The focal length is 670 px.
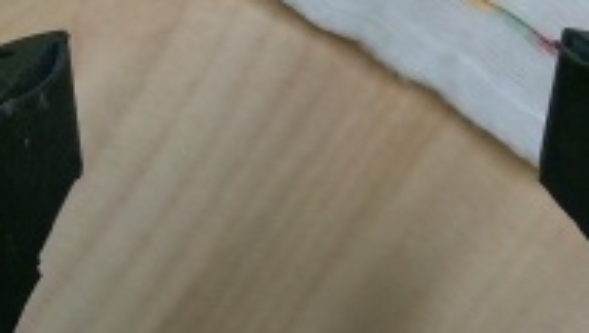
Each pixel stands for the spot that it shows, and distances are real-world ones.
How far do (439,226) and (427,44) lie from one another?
0.04m

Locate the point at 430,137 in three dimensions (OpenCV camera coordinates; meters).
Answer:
(0.029, -0.007, 0.147)

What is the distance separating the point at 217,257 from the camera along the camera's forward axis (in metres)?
0.14

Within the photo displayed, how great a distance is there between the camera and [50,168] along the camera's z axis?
3.64 inches

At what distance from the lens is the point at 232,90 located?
0.15 metres

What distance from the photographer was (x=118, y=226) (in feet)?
0.45

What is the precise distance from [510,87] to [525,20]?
1.9cm

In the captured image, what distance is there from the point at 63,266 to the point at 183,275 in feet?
0.08

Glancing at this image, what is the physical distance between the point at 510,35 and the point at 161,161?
0.282ft

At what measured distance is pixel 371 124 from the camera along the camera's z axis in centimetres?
14.8

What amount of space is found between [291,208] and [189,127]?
28 millimetres

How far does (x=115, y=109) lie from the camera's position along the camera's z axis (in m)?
0.15

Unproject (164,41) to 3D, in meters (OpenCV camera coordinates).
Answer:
(-0.030, -0.029, 0.154)

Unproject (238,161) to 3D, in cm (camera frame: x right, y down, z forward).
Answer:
(-1.2, -0.1, 14.4)

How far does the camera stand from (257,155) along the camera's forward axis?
144mm

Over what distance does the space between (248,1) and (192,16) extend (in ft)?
0.05

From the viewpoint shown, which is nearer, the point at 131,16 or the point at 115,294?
the point at 115,294

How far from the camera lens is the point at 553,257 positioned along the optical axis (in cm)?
13.9

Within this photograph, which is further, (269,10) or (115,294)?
(269,10)

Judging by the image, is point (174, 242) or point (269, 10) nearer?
point (174, 242)

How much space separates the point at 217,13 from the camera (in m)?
0.16
